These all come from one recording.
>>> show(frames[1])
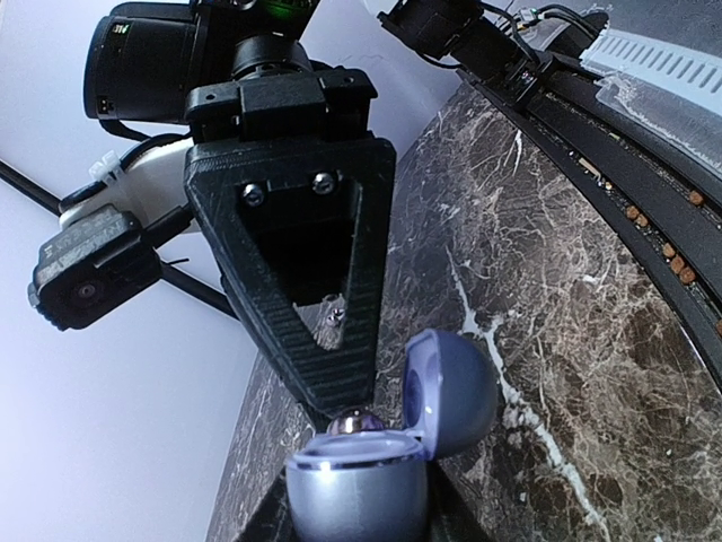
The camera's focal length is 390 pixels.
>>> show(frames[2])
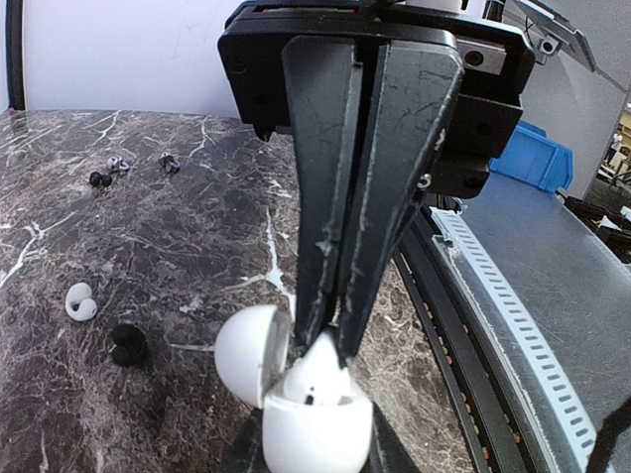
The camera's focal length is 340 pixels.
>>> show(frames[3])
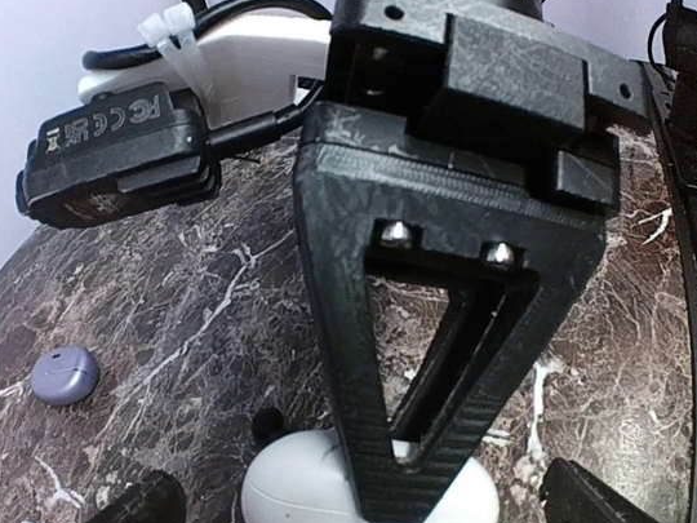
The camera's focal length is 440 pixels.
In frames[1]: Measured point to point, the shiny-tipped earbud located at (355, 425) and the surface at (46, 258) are 121 mm apart.
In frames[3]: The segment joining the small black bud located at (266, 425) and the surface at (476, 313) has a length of 188 mm.
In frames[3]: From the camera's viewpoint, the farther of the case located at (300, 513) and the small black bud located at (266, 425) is the small black bud.
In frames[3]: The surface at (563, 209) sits 78 mm from the camera.
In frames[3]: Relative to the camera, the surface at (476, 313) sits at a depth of 95 mm.
